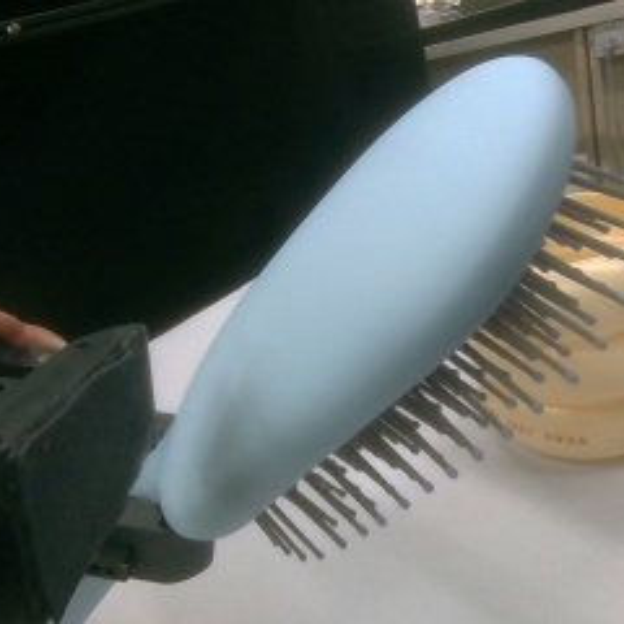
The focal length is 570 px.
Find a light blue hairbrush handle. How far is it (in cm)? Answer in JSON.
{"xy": [391, 274], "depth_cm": 8.1}
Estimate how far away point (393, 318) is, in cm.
7.8
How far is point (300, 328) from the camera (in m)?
0.093
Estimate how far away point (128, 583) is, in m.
0.279
